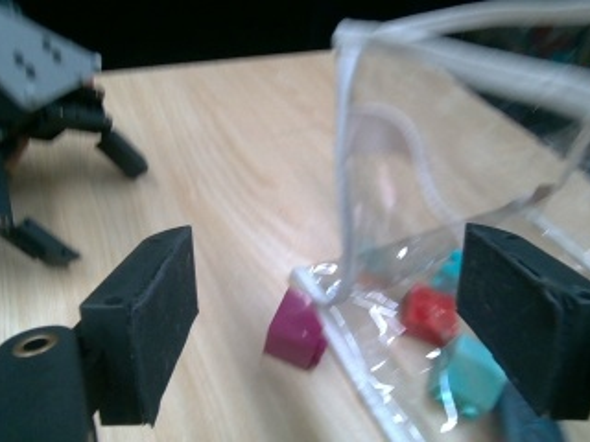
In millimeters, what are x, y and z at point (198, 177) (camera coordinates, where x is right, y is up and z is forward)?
(-83, 37, 342)

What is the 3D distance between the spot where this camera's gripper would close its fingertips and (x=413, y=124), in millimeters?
99

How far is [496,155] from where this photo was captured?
43.8cm

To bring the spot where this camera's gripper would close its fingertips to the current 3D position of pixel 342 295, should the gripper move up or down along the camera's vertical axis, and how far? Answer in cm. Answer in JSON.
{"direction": "down", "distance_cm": 3.7}

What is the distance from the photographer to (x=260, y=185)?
0.349 metres

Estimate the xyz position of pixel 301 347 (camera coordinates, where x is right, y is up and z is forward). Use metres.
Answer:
(0.004, -0.071, 0.226)

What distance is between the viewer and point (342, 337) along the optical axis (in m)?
0.258

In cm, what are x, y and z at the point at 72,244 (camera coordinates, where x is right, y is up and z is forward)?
(-15.5, -1.6, 27.8)

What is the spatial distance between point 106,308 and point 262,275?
0.223 m

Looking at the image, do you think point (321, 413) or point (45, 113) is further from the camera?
point (45, 113)

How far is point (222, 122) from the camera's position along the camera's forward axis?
0.402m

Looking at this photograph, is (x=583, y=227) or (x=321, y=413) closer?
(x=321, y=413)

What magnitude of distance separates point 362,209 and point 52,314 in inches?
7.71

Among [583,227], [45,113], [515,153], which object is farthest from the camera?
[515,153]

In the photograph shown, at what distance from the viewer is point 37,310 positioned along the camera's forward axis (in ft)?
0.793

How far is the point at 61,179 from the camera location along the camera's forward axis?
317 millimetres

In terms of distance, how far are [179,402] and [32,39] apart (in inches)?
8.38

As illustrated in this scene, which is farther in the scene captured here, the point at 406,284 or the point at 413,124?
the point at 406,284

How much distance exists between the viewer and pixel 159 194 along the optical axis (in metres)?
0.323

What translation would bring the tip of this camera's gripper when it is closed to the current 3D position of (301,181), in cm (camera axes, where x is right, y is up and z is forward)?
(-0.3, 4.2, 24.8)

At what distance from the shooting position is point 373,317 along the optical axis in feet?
0.896

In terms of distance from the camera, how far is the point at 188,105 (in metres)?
0.413

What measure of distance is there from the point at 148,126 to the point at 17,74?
0.581 feet

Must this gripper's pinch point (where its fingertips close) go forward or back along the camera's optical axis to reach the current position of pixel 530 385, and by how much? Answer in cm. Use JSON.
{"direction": "back", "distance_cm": 3.9}

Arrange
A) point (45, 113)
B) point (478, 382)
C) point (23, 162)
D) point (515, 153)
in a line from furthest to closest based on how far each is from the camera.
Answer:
point (515, 153) > point (23, 162) > point (45, 113) > point (478, 382)

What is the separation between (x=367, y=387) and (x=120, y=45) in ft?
4.495

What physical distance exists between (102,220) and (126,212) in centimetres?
1.8
